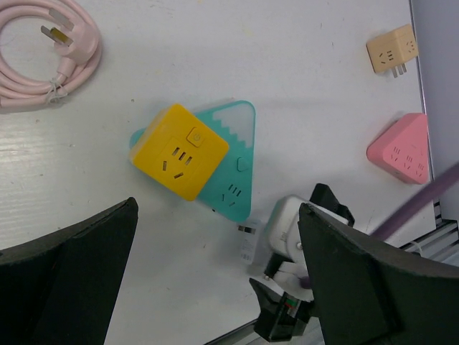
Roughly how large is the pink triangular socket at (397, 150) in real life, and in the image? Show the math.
Actual span: about 10.6 cm
Edge pixels: (397, 120), (397, 178)
Apparent span = 178 - 120 = 58 px
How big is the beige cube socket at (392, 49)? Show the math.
Actual span: about 7.6 cm
Edge pixels: (386, 32), (402, 73)
Apparent span = sqrt((402 - 386)^2 + (73 - 32)^2) = 44 px
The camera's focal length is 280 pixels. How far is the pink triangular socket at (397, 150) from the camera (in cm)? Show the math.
Distance = focal length * actual span / apparent span = 280 * 10.6 / 58 = 51.2 cm
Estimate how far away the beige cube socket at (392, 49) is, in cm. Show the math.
Distance = focal length * actual span / apparent span = 280 * 7.6 / 44 = 48.4 cm
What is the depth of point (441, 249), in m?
0.607
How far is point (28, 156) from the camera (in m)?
0.244
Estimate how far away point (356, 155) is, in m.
0.473
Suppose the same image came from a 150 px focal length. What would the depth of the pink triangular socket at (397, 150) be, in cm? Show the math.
Distance = focal length * actual span / apparent span = 150 * 10.6 / 58 = 27.4 cm
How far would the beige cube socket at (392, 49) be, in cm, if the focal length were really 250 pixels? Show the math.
Distance = focal length * actual span / apparent span = 250 * 7.6 / 44 = 43.2 cm
